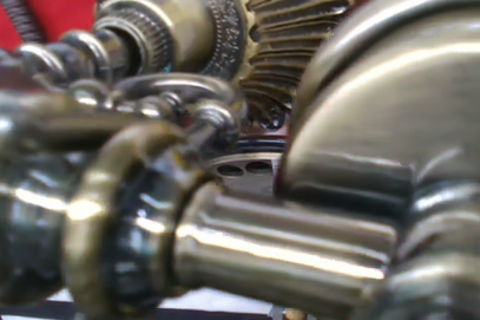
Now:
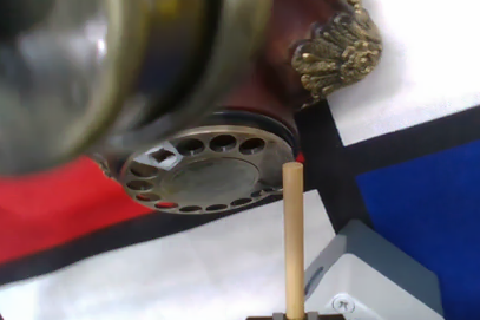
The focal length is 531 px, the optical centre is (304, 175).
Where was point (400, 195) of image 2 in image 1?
hidden
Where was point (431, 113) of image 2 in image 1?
hidden
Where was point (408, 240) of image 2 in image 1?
hidden
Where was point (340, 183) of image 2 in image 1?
hidden
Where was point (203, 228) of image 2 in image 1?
hidden
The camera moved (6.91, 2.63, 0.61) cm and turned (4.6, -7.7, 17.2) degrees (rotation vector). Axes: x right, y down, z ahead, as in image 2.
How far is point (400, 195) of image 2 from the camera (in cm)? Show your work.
In image 1: hidden, so can't triangulate
Depth ~ 33.4 cm
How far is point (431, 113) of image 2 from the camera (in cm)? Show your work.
In image 1: hidden, so can't triangulate
Depth ~ 30.8 cm
